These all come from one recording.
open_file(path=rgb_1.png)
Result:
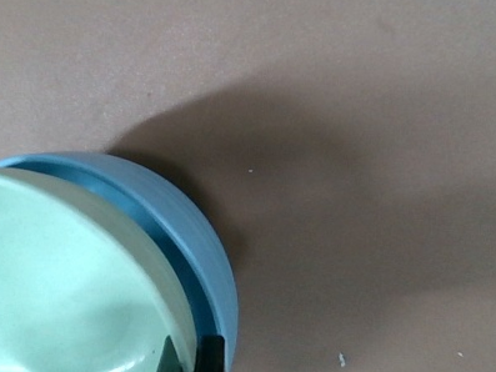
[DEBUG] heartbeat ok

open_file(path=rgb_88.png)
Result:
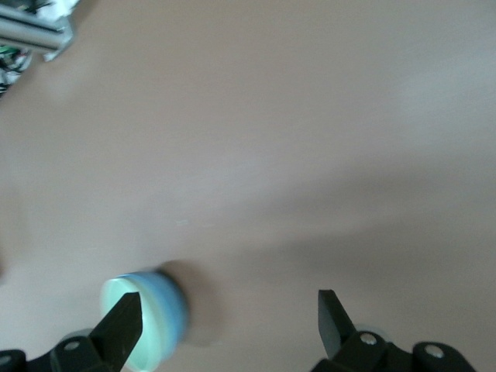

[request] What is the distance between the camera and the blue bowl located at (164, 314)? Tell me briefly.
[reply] The depth is 0.401m.
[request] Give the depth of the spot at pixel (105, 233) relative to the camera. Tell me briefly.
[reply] About 0.523m from the camera.
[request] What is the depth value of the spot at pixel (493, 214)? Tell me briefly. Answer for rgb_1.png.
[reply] Roughly 0.177m from the viewpoint.
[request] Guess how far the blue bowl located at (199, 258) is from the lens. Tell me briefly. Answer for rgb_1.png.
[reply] Around 0.176m.
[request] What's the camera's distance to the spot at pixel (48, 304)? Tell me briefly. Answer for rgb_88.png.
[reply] It's 0.688m away.
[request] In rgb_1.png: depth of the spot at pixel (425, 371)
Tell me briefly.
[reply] 0.205m, roughly.
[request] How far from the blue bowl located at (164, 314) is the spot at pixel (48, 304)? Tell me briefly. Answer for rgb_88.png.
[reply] Straight line: 0.464m.
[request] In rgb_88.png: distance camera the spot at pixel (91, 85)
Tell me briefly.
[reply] Depth: 0.479m.
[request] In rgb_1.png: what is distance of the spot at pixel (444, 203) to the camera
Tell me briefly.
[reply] Its depth is about 0.181m.
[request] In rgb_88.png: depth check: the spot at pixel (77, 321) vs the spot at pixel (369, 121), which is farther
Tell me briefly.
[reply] The spot at pixel (77, 321) is more distant.
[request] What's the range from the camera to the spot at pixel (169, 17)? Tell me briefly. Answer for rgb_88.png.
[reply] Depth: 0.377m.
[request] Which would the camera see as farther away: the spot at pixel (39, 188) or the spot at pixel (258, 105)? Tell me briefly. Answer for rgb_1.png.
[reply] The spot at pixel (258, 105) lies farther out.
